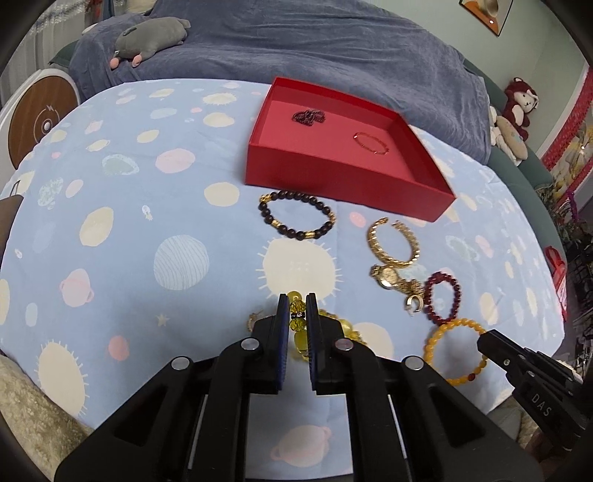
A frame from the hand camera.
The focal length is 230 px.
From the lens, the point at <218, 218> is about 19.1 centimetres away.
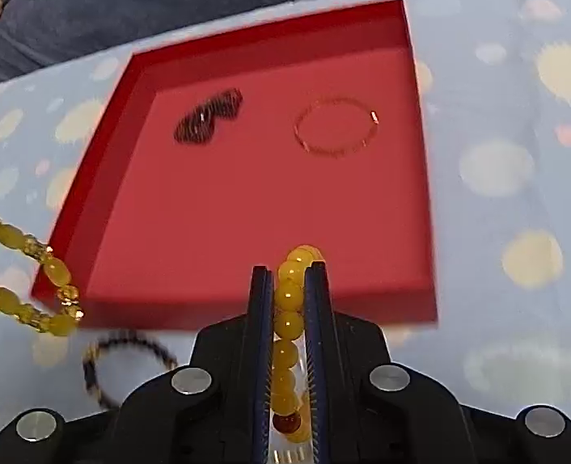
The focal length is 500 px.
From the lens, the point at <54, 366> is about 31.3 centimetres away.
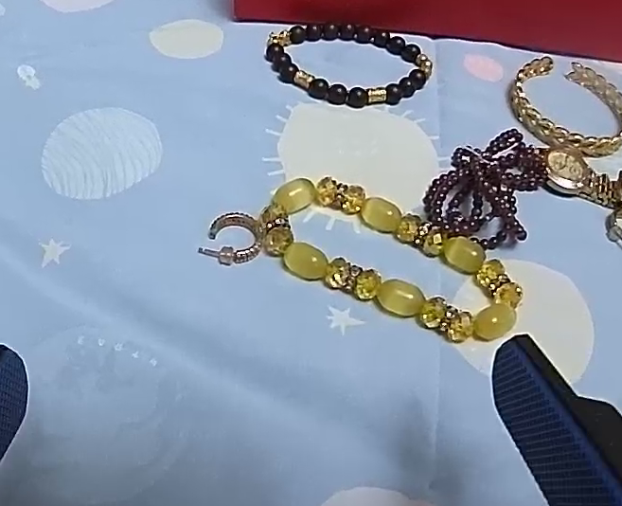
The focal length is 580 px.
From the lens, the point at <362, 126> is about 22.3 centimetres away.
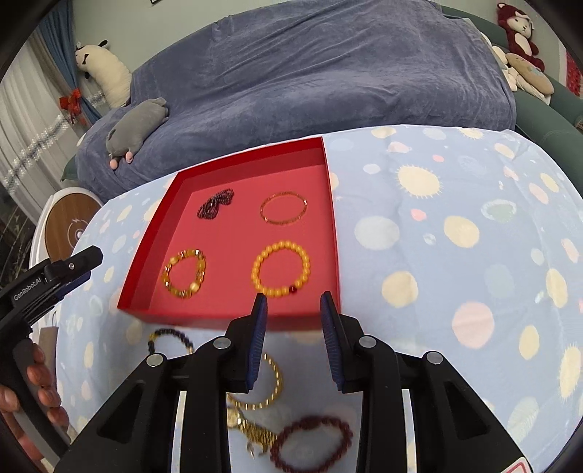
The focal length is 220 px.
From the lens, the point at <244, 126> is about 73.1 centimetres away.
